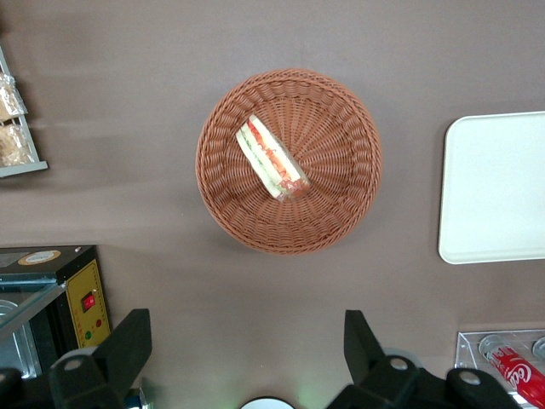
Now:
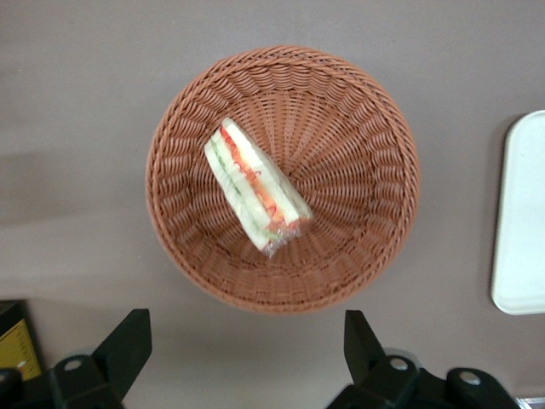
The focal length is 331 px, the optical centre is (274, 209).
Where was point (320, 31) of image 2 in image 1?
[317, 57]
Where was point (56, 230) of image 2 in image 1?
[123, 193]
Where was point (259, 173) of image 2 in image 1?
[275, 150]
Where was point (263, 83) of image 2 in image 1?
[278, 92]
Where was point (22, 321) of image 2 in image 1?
[94, 260]
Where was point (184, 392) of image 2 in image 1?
[209, 322]
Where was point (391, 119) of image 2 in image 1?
[363, 118]
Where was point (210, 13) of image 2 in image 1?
[243, 43]
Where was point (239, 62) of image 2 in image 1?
[263, 78]
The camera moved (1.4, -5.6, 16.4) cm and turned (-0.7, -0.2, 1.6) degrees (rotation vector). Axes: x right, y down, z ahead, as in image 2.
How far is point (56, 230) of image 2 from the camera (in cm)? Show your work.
In image 1: (123, 193)
Lens distortion: small
Without the rotation = (123, 193) rotated by (0.7, 0.2, -1.6) degrees = (124, 193)
Shift in x = 124 - 56 = 68 px
Pixels from centre = 124 - 274 = -150 px
Depth = (focal length * move right - pixels from centre * move ahead) / shift = (331 * 1.4 - (-150) * 16.4) / 68 = (463.4 - (-2460)) / 68 = 2923.4 / 68 = 43.0 cm
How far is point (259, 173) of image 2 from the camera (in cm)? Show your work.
In image 1: (275, 150)
Lens distortion: small
Without the rotation = (275, 150) rotated by (0.7, 0.2, -1.6) degrees = (274, 146)
Shift in y = 146 - 173 = -27 px
Pixels from centre = 146 - 209 = -63 px
Depth = (focal length * move down - pixels from centre * move ahead) / shift = (331 * (-5.6) - (-63) * 16.4) / (-27) = (-1853.6 - (-1033.2)) / (-27) = -820.4 / (-27) = 30.4 cm
